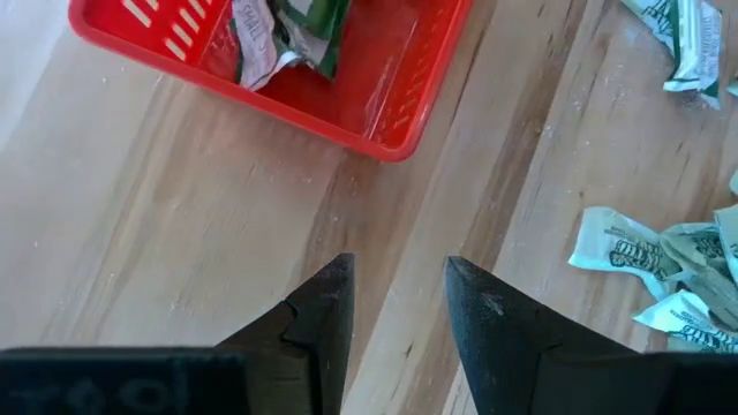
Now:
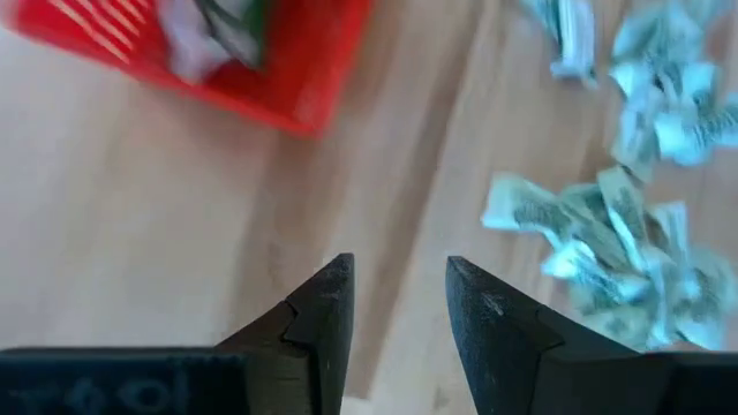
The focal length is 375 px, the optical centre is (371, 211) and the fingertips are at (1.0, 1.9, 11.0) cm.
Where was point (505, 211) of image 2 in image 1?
[595, 249]
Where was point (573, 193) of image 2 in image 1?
[681, 233]
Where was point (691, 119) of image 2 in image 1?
out of view
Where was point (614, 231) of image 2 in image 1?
[731, 280]
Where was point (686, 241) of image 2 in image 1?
out of view
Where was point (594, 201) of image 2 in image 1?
[708, 243]
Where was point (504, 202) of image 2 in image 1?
[595, 239]
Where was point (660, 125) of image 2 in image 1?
out of view
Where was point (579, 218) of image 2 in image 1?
[688, 263]
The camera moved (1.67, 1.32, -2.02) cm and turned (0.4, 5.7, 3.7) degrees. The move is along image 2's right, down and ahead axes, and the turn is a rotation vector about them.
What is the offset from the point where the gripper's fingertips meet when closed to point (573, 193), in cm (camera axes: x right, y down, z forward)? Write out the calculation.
Same point in image 1: (681, 233)
Lens distortion: small
Without the rotation = (681, 233) rotated by (-0.4, -5.7, -3.7) degrees = (624, 216)
Disparity in x = 624 - 573 = 51 px
Pixels from centre = 624 - 371 = 253 px
Depth = (focal length × move right - pixels from centre × move ahead) / disparity = (375 × 1.67 - 253 × (-2.02)) / 51 = (626.25 - (-511.06)) / 51 = 1137.31 / 51 = 22.3 cm
Right of the camera = (x - centre x) × depth / focal length = (573 - 371) × 22.3 / 375 = 12.0 cm
Down from the camera = (y - centre y) × depth / focal length = (193 - 211) × 22.3 / 375 = -1.1 cm
From the fingertips = (right, down, depth) - fingertips = (12.0, -1.1, 22.3) - (1.0, 1.9, 11.0) = (11.0, -3.0, 11.3) cm
Between the fingers? no
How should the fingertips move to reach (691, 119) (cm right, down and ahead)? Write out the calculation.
Same point in image 1: out of view, so can't triangulate
Depth by eye ≈ 22.7 cm
Right of the camera ≈ 19.6 cm
Down from the camera ≈ -5.6 cm
From the fingertips = (right, down, depth) - fingertips = (19.6, -5.6, 22.7) - (1.0, 1.9, 11.0) = (18.6, -7.5, 11.7) cm
Between the fingers? no
